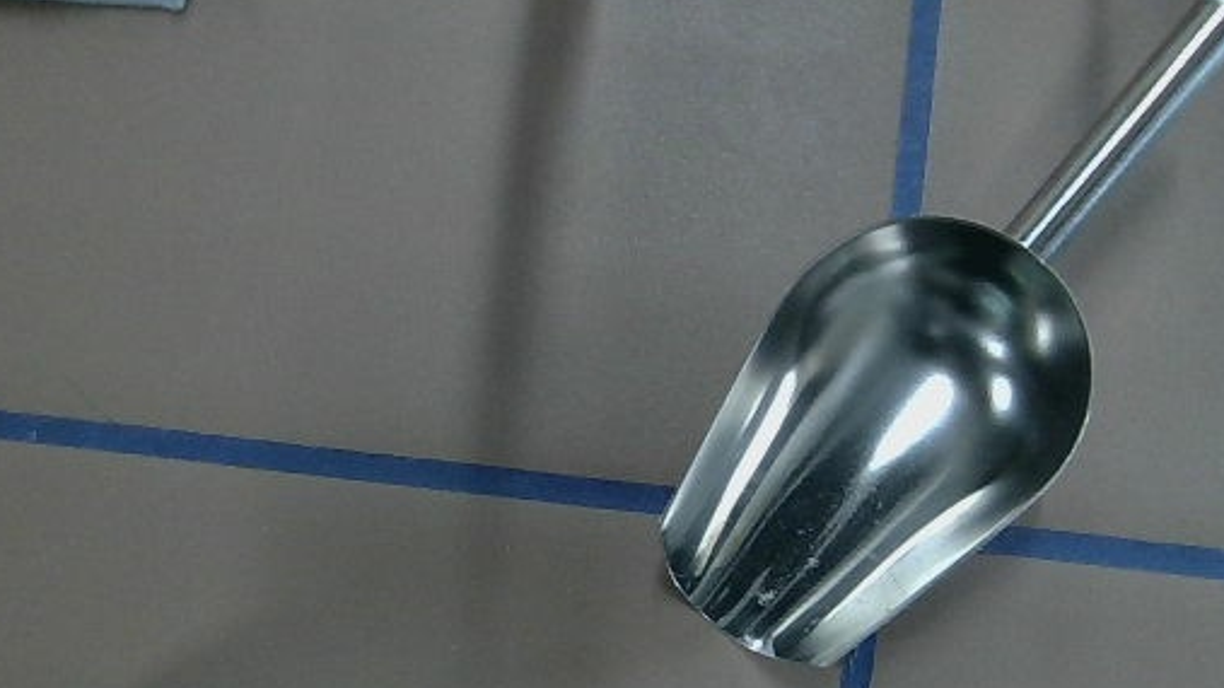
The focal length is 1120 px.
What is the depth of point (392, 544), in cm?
37.6
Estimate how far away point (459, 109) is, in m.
0.390
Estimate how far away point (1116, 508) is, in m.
0.366
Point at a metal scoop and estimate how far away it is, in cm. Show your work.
Position in the image: (906, 401)
Edge pixels: (900, 220), (1077, 440)
Size in pixels = sqrt((1077 - 900)^2 + (440 - 220)^2) = 282 px
Actual size: about 8.4 cm
Depth = focal length * actual size / size in pixels = 1120 * 8.4 / 282 = 33.4 cm
